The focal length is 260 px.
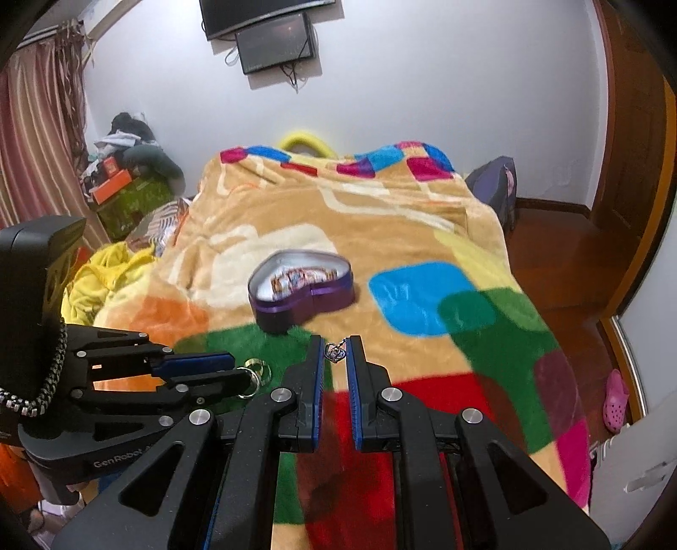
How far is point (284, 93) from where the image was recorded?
115.4 centimetres

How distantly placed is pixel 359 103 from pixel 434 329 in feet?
4.466

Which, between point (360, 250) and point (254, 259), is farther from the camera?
point (254, 259)

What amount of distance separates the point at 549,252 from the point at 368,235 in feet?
4.408

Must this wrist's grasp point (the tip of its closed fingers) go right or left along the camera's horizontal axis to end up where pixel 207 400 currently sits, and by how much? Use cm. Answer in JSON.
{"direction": "left", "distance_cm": 6.9}

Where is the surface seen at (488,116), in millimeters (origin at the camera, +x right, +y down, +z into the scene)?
(879, -906, 1038)

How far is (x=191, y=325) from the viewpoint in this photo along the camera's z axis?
0.250 meters

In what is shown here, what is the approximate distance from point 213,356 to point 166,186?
1.933 m

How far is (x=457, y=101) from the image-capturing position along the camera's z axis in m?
1.031

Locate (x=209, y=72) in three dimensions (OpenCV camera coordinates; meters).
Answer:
(-0.708, -1.222, 1.051)

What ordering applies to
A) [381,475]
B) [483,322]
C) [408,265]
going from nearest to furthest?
[381,475] < [483,322] < [408,265]

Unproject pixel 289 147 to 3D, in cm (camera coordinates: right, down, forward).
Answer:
(-23.3, -76.2, 135.0)

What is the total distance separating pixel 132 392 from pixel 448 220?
494 mm

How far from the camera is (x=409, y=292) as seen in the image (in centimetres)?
24.5

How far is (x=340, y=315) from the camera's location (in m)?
0.236

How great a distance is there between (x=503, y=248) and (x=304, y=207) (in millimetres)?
373

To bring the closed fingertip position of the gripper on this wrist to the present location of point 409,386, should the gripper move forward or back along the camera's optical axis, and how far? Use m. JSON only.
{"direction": "forward", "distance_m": 0.033}

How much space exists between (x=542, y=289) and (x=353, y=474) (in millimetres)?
1216

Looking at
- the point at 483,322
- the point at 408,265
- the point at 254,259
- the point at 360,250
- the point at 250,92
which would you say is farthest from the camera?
the point at 250,92

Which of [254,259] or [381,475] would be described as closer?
[381,475]

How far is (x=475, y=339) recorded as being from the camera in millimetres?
189

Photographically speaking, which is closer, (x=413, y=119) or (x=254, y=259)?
(x=254, y=259)

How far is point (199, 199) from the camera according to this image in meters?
0.653

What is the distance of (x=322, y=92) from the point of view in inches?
44.53

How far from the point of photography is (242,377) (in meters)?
0.149

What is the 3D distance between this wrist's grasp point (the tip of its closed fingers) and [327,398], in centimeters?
6.4

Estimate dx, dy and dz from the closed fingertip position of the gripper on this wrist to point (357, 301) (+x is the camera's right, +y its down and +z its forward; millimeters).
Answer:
(26, -16, 123)
